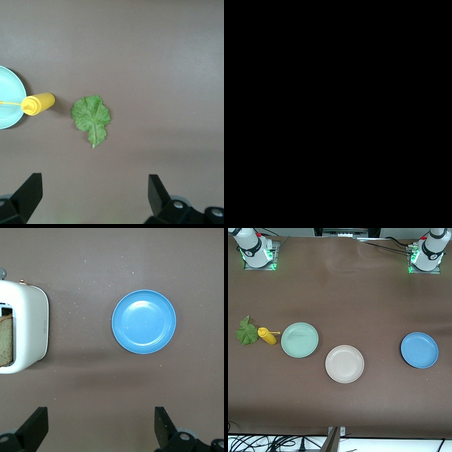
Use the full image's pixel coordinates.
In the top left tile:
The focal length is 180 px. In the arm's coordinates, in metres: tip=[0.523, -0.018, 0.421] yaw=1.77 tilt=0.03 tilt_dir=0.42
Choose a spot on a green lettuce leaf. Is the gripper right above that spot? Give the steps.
Green lettuce leaf: at (91, 116)
Spot straight below the gripper: (103, 112)
Error right in the picture ≈ -0.039 m
Error up in the picture ≈ -0.012 m
Picture right, in the arm's axes = (cos(yaw), sin(yaw)) = (cos(1.77), sin(1.77)) = (-0.198, 0.980)
Picture up, in the arm's axes = (-sin(yaw), cos(yaw)) = (-0.980, -0.198)
Move = error right × picture right + error up × picture up = -0.039 × (-0.198, 0.980) + (-0.012) × (-0.980, -0.198) = (0.019, -0.036) m
New position = tip + move = (0.523, -0.018) + (0.019, -0.036) = (0.542, -0.054) m
Length of the move = √(0.019² + (-0.036)²) = 0.041 m
Lined up (within 0.02 m)? 0.041 ≥ 0.02, so no
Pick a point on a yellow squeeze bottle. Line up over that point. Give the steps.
Yellow squeeze bottle: at (38, 103)
Spot straight below the gripper: (103, 112)
Error right in the picture ≈ -0.155 m
Error up in the picture ≈ 0.045 m
Picture right, in the arm's axes = (cos(yaw), sin(yaw)) = (cos(1.77), sin(1.77)) = (-0.198, 0.980)
Picture up, in the arm's axes = (-sin(yaw), cos(yaw)) = (-0.980, -0.198)
Move = error right × picture right + error up × picture up = -0.155 × (-0.198, 0.980) + 0.045 × (-0.980, -0.198) = (-0.013, -0.161) m
New position = tip + move = (0.523, -0.018) + (-0.013, -0.161) = (0.510, -0.179) m
Length of the move = √((-0.013)² + (-0.161)²) = 0.162 m
Already lined up (within 0.02 m)? 0.162 ≥ 0.02, so no
